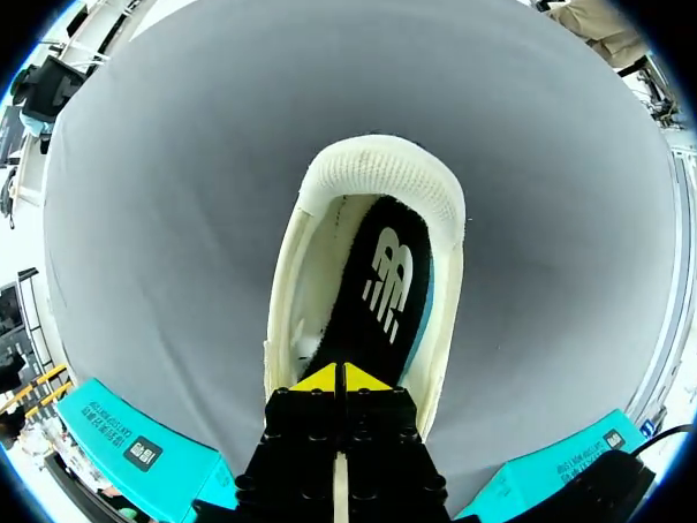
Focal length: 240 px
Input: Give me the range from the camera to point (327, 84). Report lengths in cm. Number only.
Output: 15.3
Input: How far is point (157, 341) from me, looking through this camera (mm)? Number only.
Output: 198
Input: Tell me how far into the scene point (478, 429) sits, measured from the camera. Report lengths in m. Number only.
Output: 0.189
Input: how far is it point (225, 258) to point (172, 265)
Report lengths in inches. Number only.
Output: 2.5
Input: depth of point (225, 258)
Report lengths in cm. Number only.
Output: 17.7
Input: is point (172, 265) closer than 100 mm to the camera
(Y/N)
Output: N
